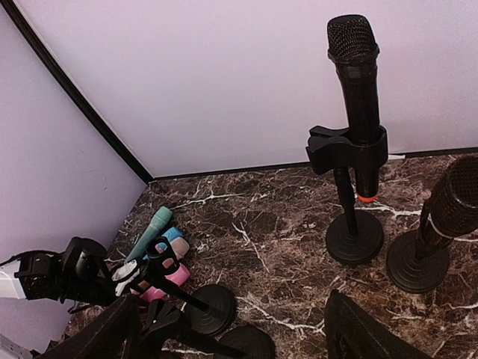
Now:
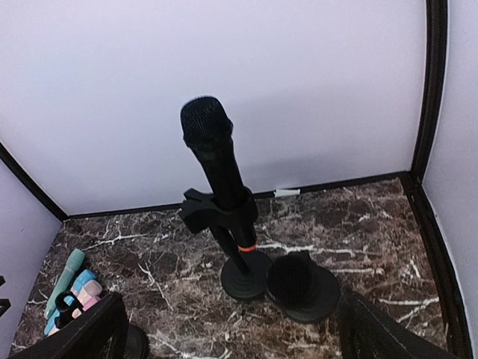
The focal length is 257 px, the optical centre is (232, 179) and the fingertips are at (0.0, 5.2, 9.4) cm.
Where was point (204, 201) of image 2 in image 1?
[333, 136]
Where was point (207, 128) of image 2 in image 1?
[359, 39]
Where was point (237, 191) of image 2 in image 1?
[373, 124]
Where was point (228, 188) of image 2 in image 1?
[365, 117]
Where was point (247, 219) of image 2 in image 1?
[376, 160]
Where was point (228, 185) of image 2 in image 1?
[366, 115]
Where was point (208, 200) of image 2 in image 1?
[338, 136]
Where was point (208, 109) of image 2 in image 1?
[360, 21]
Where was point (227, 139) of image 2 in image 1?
[374, 59]
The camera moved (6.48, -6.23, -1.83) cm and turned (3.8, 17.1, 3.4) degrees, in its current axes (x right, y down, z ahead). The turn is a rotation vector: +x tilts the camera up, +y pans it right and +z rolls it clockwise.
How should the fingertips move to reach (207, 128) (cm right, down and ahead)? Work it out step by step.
Match in image 1: (359, 39)
Lens distortion: too large to triangulate
Depth ≈ 22.8 cm
Right of the camera ≈ -2.2 cm
Down from the camera ≈ -4.7 cm
Offset = (right, down, depth) - fingertips = (-2.2, -4.7, 22.8) - (0.0, 5.2, 9.4) = (-2.2, -9.9, 13.4) cm
Between the fingers? no
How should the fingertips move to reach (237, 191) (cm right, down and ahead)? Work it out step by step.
Match in image 1: (373, 124)
Lens distortion: too large to triangulate
Depth ≈ 29.5 cm
Right of the camera = (x - centre x) * depth / focal length = (237 - 232) * 29.5 / 257 = 0.6 cm
Down from the camera = (y - centre y) * depth / focal length = (191 - 179) * 29.5 / 257 = 1.4 cm
Offset = (right, down, depth) - fingertips = (0.6, 1.4, 29.5) - (0.0, 5.2, 9.4) = (0.6, -3.8, 20.1) cm
Between the fingers? no
